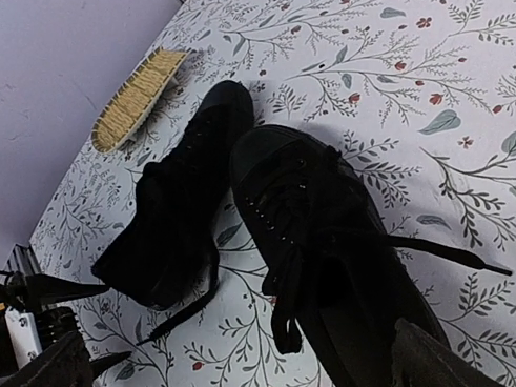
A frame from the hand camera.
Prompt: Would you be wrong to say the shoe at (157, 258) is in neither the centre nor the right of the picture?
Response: No

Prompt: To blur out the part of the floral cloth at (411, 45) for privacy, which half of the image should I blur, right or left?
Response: Right

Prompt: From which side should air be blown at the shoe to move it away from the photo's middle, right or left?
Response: Right

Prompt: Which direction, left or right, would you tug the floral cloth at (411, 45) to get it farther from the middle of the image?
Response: Right

